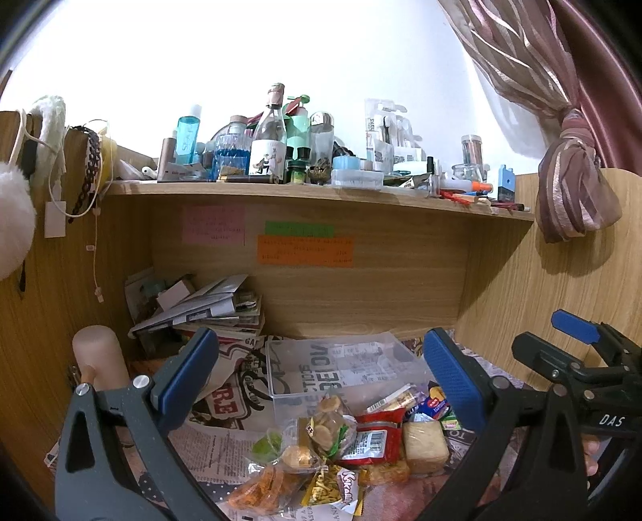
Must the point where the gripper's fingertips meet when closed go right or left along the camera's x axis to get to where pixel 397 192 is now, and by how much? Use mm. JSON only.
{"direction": "right", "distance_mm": 102}

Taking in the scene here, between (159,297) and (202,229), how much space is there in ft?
0.570

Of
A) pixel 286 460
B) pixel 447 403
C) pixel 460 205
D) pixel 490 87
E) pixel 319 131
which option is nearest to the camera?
pixel 286 460

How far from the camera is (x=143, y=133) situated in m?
0.433

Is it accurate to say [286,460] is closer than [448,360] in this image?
No

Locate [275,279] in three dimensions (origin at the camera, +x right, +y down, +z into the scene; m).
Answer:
(-0.096, 0.041, 0.528)

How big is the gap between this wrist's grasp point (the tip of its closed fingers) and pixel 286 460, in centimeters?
18.8

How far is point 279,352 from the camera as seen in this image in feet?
1.495

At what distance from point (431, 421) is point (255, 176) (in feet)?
1.327

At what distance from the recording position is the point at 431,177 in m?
0.319

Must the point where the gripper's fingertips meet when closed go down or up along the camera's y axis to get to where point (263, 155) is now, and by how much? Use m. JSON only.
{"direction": "up", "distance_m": 0.176}

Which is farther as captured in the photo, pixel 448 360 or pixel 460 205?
pixel 460 205

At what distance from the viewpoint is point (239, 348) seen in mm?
402

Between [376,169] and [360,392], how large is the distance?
387mm

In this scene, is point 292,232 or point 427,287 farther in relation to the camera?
point 427,287

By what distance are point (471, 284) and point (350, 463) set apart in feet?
1.689

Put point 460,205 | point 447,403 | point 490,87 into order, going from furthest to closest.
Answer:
point 490,87 > point 460,205 > point 447,403

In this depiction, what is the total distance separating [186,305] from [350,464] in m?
0.347

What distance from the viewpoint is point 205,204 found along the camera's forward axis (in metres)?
0.480

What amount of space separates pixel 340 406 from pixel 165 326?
0.294m

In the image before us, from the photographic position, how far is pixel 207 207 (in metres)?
0.482

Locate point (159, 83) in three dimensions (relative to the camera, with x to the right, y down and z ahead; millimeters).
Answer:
(-419, -460, 414)

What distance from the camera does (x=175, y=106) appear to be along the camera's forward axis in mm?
437

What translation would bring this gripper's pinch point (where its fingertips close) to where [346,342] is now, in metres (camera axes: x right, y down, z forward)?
(0.063, 0.161, 0.432)

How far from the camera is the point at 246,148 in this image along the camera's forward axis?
0.316m

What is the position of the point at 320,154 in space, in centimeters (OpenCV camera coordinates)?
(0.1, -18.0, 39.4)

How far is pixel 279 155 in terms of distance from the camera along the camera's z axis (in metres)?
0.316
